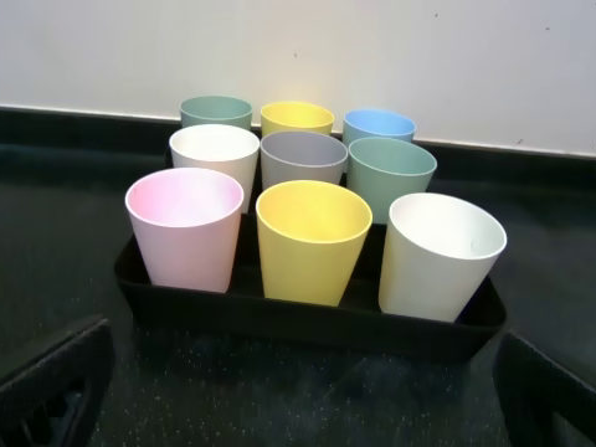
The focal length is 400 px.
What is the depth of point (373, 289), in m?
0.32
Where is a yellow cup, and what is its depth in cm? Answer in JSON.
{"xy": [314, 215], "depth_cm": 29.9}
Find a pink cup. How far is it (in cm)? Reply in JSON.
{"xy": [185, 199], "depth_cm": 29.5}
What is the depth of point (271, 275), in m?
0.27
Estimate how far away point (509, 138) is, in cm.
47.9
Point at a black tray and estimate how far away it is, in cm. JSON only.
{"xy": [350, 324], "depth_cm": 25.5}
